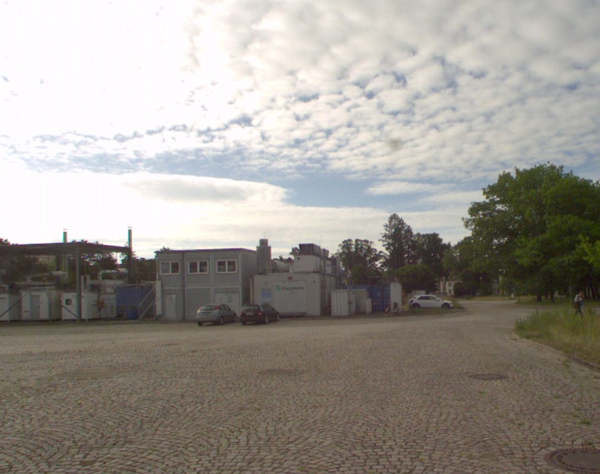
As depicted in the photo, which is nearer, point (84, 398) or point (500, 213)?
point (84, 398)

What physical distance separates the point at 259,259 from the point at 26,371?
32.1 m

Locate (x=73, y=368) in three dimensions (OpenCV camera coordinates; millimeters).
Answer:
(-5073, 3048, 12816)

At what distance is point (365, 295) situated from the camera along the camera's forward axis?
1800 inches

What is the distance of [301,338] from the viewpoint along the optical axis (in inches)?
790

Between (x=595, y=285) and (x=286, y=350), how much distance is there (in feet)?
195

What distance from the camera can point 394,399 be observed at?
7460 mm

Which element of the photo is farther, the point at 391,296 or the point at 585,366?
the point at 391,296

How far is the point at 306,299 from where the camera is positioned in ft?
141

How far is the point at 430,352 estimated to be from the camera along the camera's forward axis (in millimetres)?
13725

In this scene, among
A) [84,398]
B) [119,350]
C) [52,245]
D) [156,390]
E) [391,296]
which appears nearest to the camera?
[84,398]

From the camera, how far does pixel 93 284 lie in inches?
2127

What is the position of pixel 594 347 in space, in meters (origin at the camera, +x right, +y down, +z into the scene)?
(7.63, 2.78, 12.27)

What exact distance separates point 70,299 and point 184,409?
47.5 m

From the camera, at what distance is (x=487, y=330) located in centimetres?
2349

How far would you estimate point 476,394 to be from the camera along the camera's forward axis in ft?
25.2

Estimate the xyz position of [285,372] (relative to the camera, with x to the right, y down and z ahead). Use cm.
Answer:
(-24, 278, 1079)

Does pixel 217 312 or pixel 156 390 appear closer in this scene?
pixel 156 390

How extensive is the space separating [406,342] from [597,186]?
49.7m

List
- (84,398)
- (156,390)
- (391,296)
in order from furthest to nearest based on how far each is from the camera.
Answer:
(391,296)
(156,390)
(84,398)

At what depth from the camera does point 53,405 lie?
26.8ft

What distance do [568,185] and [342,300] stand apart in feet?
89.2

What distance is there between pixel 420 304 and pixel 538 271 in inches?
634
